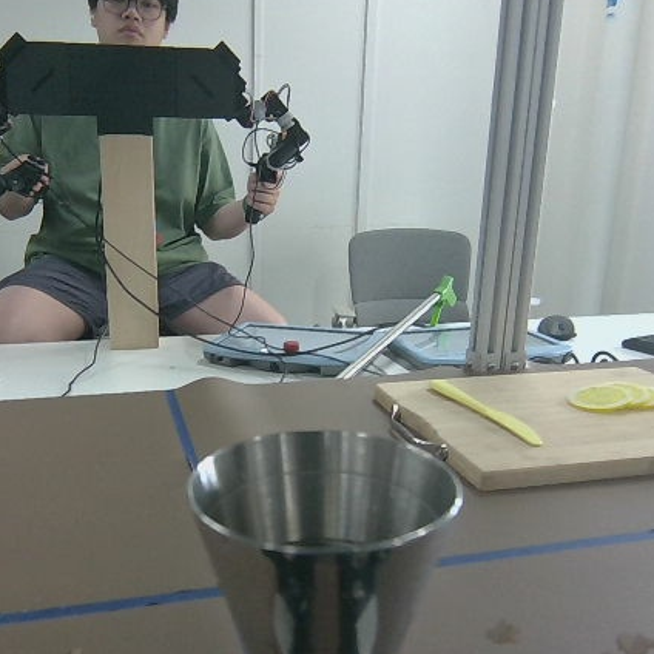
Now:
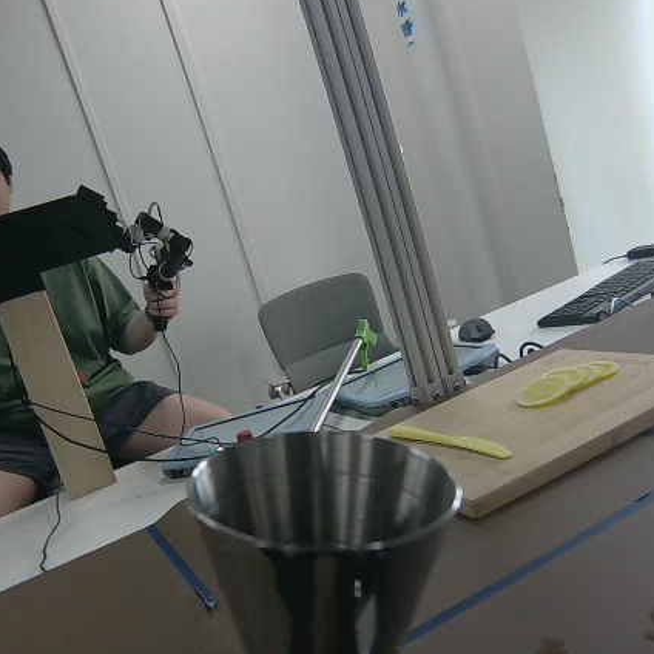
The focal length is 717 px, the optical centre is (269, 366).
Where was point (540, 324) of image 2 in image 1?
[625, 344]
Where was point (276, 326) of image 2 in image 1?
[363, 258]
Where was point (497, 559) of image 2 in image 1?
[487, 534]
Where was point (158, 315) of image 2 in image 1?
[253, 206]
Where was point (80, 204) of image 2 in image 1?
[215, 61]
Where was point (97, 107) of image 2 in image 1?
out of view
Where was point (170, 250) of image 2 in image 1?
[285, 139]
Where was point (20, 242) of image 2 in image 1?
[143, 83]
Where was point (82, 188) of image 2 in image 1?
[221, 45]
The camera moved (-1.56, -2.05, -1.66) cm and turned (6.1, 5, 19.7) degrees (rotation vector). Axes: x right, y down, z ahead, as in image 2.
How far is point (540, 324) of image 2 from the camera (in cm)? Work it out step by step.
Same point in image 1: (625, 344)
Lens distortion: small
With the camera's turn undone = (625, 344) rotated by (-6.1, -5, -19.7) degrees = (535, 315)
Parallax in y = 315 - 324 = -9 px, too small to triangulate
Depth by eye ≈ 150.1 cm
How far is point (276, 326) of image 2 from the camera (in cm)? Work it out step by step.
Same point in image 1: (363, 258)
Lens distortion: small
With the camera's turn undone = (363, 258) rotated by (-6.1, -5, -19.7) degrees = (272, 320)
Parallax in y = 320 - 326 = -6 px, too small to triangulate
Depth by eye ≈ 253.7 cm
